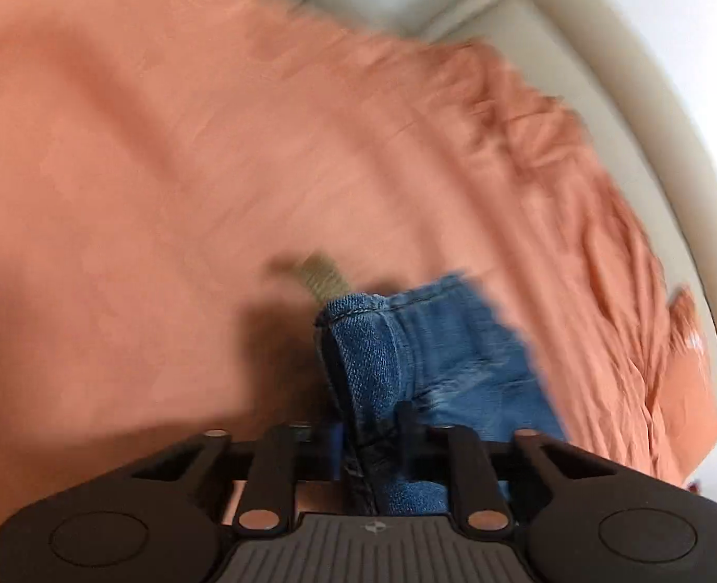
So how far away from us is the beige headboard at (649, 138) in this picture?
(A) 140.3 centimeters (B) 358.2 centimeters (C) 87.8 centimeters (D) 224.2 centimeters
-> (C) 87.8 centimeters
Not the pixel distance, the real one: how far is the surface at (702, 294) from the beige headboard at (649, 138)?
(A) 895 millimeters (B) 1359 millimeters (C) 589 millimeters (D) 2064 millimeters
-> (C) 589 millimeters
